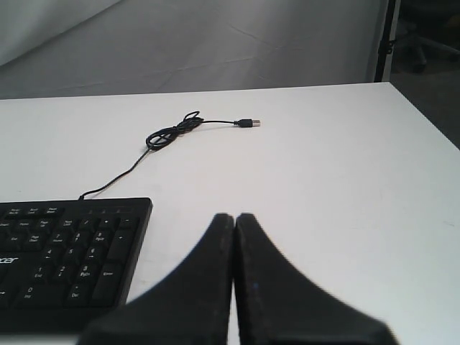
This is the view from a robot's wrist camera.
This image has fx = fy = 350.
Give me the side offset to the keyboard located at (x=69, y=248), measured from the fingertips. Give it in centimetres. Left by 13.8 centimetres
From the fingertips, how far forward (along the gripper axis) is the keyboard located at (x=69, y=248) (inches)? ~6.4 inches
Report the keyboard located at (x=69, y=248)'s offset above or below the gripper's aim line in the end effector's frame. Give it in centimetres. Down by 10.7 centimetres
